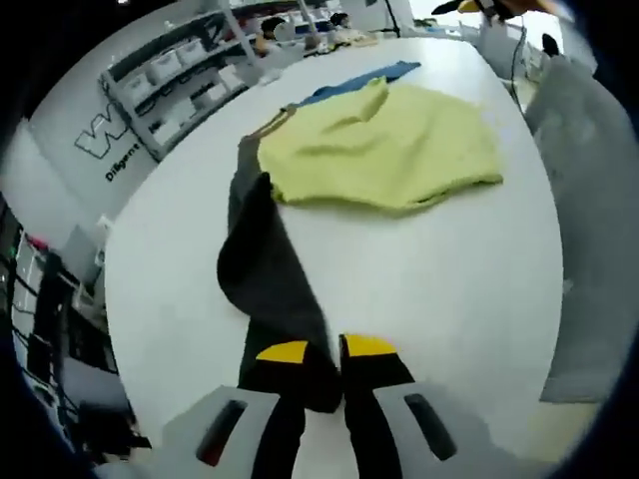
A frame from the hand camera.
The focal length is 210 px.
Q: distance camera pixel (335, 68)
(Unit: cm) No need to be exact. Just the number.
A: 61
Q: What distance is pixel (402, 346) from the camera at (cm)? No need to be exact. Just the number.
A: 12
Q: Quick one: pixel (389, 203) nearer the lens than pixel (302, 105)? True or false?
A: true
